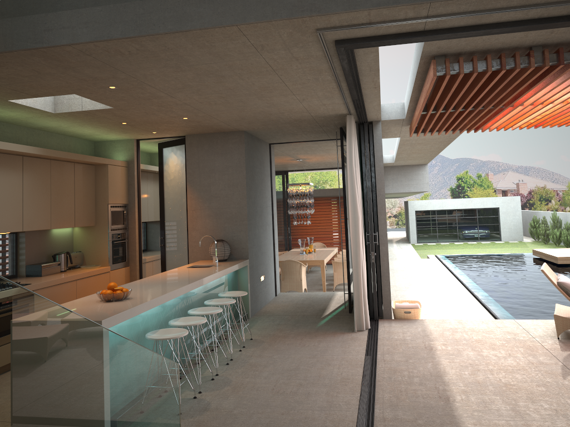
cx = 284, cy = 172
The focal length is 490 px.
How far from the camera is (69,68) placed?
13.7ft

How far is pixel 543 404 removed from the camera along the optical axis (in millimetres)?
4066

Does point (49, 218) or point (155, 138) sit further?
point (155, 138)

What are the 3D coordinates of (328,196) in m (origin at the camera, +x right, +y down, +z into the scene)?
(1.64, 0.92, 18.72)

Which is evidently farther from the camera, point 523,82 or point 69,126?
point 69,126

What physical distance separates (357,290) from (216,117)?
9.87 ft

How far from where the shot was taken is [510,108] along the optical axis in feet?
19.8

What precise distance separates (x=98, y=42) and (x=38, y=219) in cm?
369

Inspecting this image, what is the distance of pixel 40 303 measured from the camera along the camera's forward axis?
1.16 m

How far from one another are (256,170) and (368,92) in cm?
345

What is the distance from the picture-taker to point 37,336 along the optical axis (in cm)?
115

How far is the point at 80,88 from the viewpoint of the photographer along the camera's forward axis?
15.9 ft

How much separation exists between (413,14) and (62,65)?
2.83 meters

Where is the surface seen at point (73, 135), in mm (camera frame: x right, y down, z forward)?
(-3295, -574, 7653)

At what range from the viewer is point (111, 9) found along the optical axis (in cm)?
353

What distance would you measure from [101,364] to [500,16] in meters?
3.27

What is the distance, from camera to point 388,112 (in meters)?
7.45

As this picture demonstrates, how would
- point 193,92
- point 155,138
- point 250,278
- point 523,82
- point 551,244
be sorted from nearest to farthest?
1. point 523,82
2. point 193,92
3. point 250,278
4. point 155,138
5. point 551,244

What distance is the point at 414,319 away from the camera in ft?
23.6

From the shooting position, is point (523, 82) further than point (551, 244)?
No

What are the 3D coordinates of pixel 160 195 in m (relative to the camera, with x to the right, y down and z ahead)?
(-2.23, 0.42, 8.76)

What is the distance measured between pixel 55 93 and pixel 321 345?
13.6 ft

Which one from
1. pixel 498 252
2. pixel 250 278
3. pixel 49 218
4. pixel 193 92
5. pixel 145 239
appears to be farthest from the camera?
pixel 498 252
